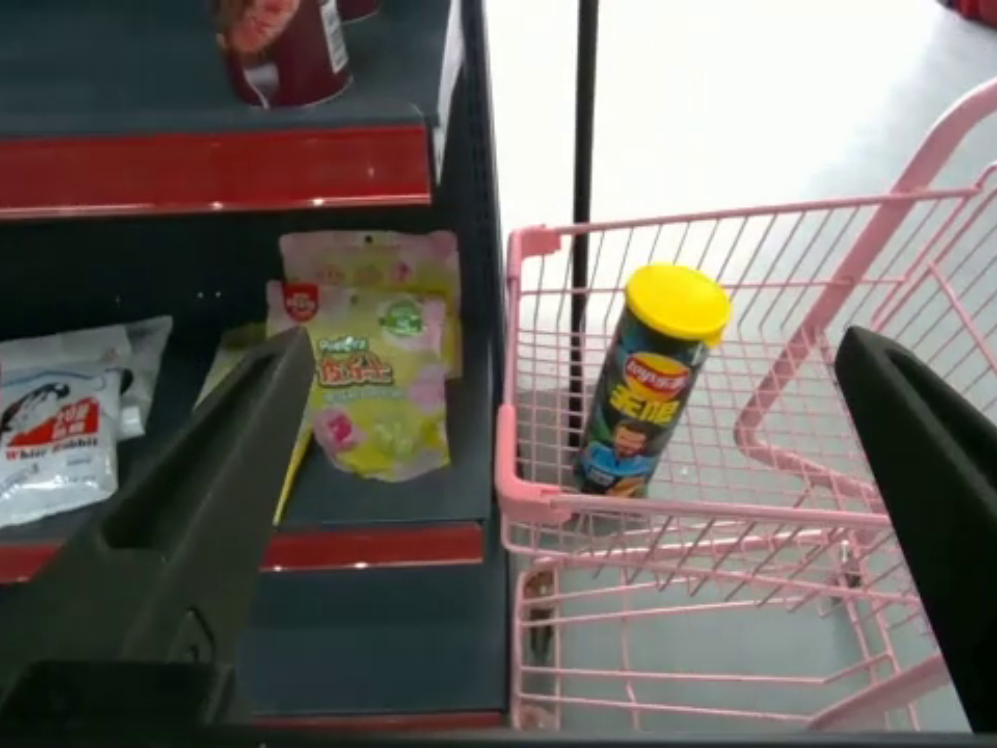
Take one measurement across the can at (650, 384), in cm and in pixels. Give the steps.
Real size ≈ 6.2 cm
Edge pixels: (603, 369), (688, 396)
Size in pixels = sqrt((688 - 603)^2 + (396 - 369)^2) = 89 px
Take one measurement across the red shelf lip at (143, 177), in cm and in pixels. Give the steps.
Real size ≈ 4.0 cm
Edge pixels: (142, 136), (145, 212)
Size in pixels = sqrt((145 - 142)^2 + (212 - 136)^2) = 76 px
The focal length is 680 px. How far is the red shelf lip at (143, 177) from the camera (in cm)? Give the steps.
Depth = focal length * real size / size in pixels = 680 * 4.0 / 76 = 35.8 cm
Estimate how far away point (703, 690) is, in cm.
105.6
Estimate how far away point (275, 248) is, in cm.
77.9
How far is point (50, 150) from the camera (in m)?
0.365
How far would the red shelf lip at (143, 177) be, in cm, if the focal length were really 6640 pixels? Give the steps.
Depth = focal length * real size / size in pixels = 6640 * 4.0 / 76 = 349.5 cm
